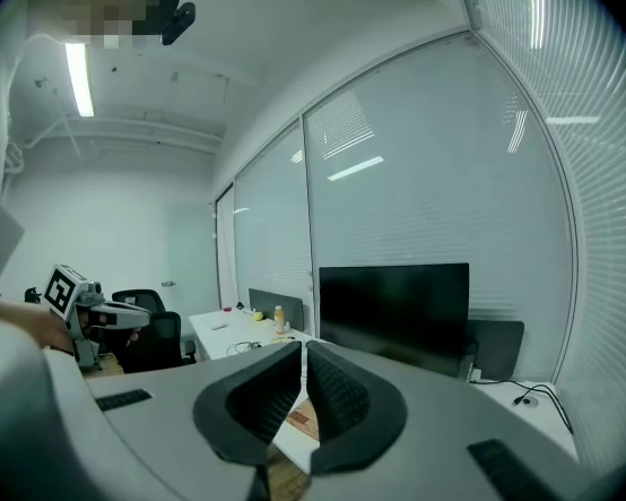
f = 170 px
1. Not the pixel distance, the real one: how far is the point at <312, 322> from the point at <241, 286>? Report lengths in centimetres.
114.9 cm.
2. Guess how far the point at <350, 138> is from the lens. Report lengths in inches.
34.9 in.
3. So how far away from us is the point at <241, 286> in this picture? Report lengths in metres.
1.839 m.
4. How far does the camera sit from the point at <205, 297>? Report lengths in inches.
98.8 in.
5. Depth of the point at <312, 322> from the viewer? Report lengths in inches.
41.0 in.
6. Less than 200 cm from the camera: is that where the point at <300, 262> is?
Yes.
